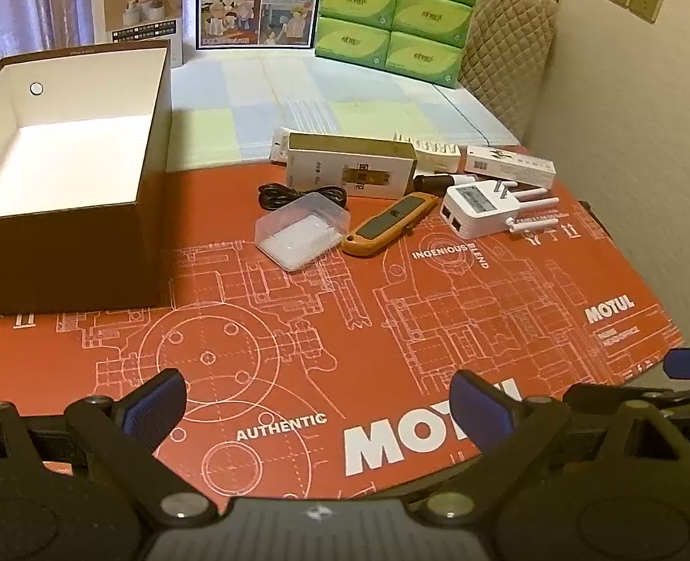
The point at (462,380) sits 13.3 cm from the camera.
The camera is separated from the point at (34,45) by 123.5 cm.
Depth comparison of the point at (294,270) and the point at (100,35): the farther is the point at (100,35).
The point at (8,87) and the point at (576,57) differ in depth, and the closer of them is the point at (8,87).
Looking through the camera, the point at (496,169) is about 57.8 cm away.
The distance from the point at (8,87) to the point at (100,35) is 19.3 cm.
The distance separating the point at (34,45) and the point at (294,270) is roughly 162.4 cm.
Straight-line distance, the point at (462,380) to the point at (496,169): 50.9 cm.
